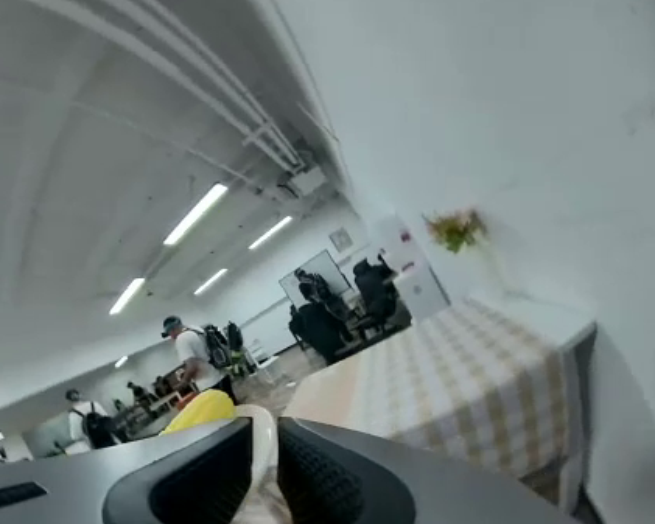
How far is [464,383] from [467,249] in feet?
1.93

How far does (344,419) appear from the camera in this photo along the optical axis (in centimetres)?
54.3

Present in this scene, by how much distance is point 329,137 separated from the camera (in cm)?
210.2

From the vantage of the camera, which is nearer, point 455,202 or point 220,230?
point 455,202

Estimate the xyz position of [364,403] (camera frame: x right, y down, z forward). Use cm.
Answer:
(11.8, 37.9, 57.9)

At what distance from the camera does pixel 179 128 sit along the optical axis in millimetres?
1966

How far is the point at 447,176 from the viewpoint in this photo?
73.6 cm

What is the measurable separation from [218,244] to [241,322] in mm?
1675

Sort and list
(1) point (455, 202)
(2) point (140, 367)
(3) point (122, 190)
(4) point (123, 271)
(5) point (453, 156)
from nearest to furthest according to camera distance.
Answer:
(5) point (453, 156)
(1) point (455, 202)
(3) point (122, 190)
(4) point (123, 271)
(2) point (140, 367)

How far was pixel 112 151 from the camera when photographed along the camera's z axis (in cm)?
161.0

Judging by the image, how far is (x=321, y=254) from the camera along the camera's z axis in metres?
4.01

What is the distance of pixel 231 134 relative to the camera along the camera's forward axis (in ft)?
8.19

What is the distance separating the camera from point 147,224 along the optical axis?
264.6cm

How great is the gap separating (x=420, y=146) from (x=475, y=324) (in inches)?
22.78

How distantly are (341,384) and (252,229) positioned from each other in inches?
168.59

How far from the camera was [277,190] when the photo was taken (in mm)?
3894

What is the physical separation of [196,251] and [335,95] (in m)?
3.86

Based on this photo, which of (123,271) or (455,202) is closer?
(455,202)

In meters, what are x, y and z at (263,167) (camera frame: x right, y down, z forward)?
(-0.890, -1.435, 3.326)

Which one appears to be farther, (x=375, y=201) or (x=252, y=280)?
(x=252, y=280)

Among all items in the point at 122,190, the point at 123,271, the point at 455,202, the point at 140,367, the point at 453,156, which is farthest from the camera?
the point at 140,367

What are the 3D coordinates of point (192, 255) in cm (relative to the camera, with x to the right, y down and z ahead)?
(-255.2, -18.3, 397.7)

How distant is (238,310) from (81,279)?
2.95 m
